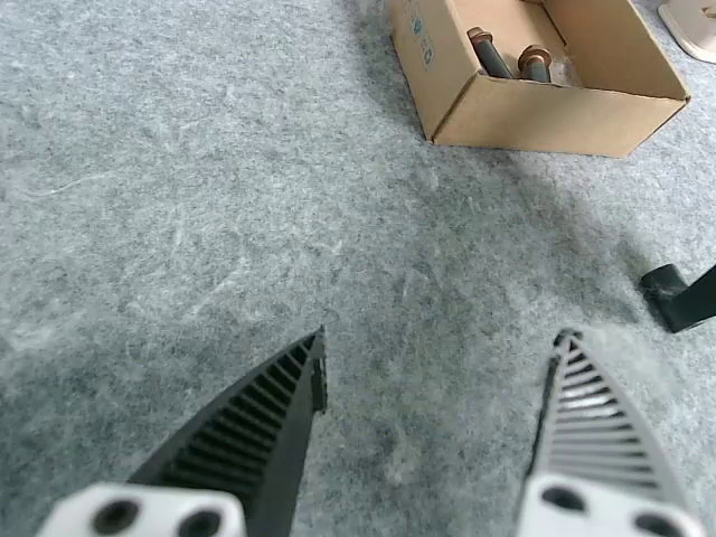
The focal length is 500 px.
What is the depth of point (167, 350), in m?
0.177
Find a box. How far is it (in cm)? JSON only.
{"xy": [537, 112], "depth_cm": 26.7}
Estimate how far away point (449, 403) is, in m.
0.203
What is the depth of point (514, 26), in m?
0.362
